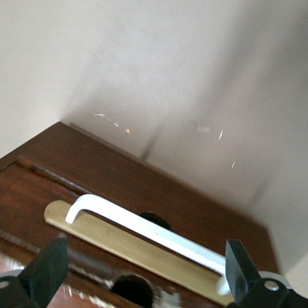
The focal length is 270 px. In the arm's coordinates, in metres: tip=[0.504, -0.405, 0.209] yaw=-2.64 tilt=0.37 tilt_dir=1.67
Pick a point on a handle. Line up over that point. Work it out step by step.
Handle: pixel (147, 228)
Going straight down, the gripper lands at: (180, 122)
Offset right in the picture ≈ -0.013 m
Offset up in the picture ≈ -0.038 m
Picture right, in the arm's axes = (cos(yaw), sin(yaw)) = (cos(-2.64), sin(-2.64)) = (-0.877, -0.481)
Picture up, in the arm's axes = (-sin(yaw), cos(yaw)) = (0.481, -0.877)
Move = offset right · picture right + offset up · picture up = -0.013 · (-0.877, -0.481) + (-0.038) · (0.481, -0.877) = (-0.007, 0.040) m
New position = tip + move = (0.504, -0.405) + (-0.007, 0.040) = (0.497, -0.365) m
Length of the move = √((-0.007)² + 0.040²) = 0.041 m
Lined up before moving (within 0.02 m)? 0.041 ≥ 0.02, so no
